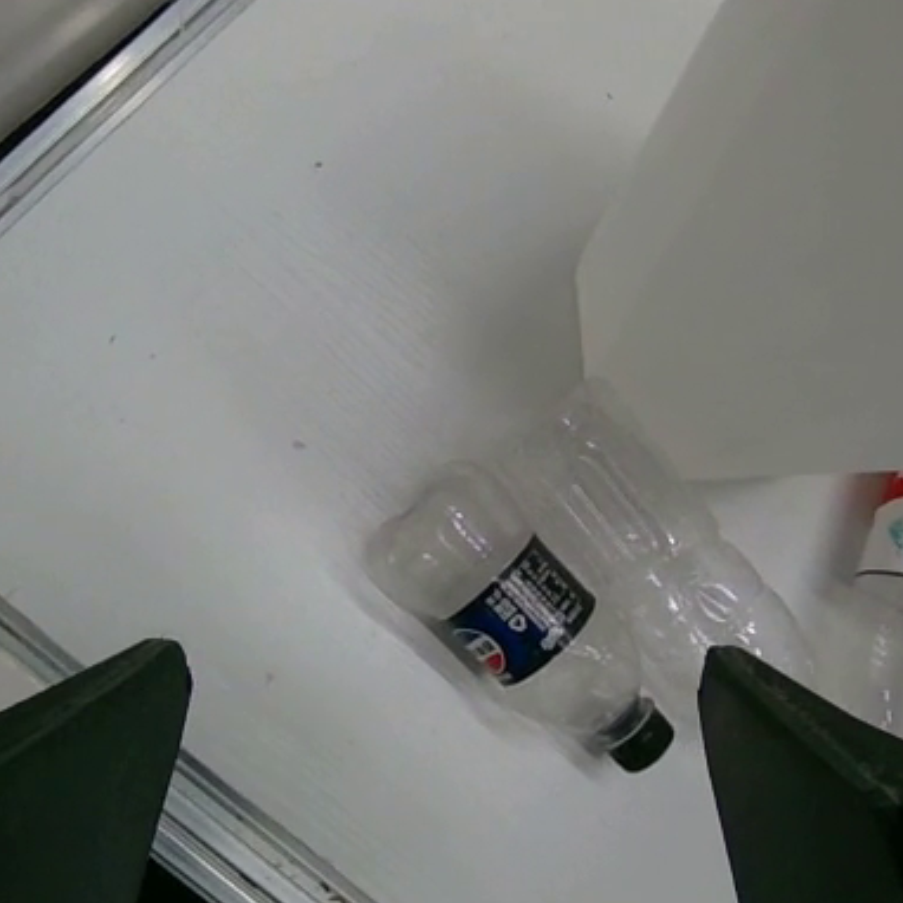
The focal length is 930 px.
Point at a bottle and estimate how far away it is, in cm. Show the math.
Location: (459, 561)
Edge pixels: (413, 505), (648, 764)
Size in the image = sqrt((648 - 413)**2 + (764 - 505)**2) = 350 px
Physical size ~ 15.4 cm
Distance from the camera = focal length * physical size / size in the image = 930 * 15.4 / 350 = 40.9 cm
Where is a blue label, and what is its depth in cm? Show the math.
Location: (533, 608)
Edge pixels: (490, 586), (553, 653)
Size in the image = sqrt((553 - 490)**2 + (653 - 586)**2) = 92 px
Physical size ~ 3.8 cm
Distance from the camera = focal length * physical size / size in the image = 930 * 3.8 / 92 = 38.4 cm
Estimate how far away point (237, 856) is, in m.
0.40
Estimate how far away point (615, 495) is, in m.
0.45
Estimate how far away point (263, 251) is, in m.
0.42
